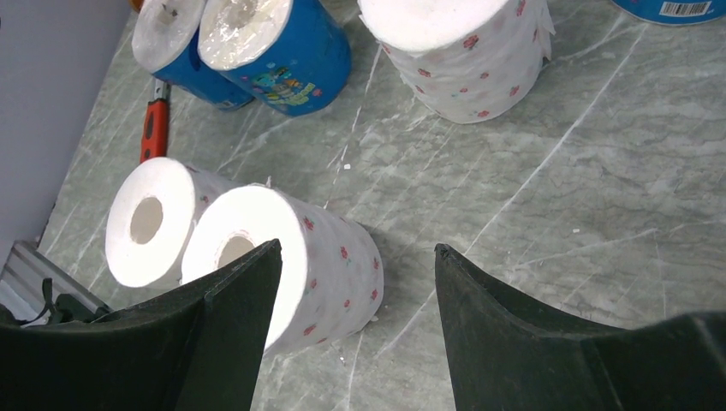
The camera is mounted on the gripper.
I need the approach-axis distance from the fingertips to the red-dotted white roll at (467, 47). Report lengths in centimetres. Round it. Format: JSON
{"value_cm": 13}

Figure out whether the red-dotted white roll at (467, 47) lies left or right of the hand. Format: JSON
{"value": "right"}

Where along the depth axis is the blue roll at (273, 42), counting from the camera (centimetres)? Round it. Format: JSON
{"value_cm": 30}

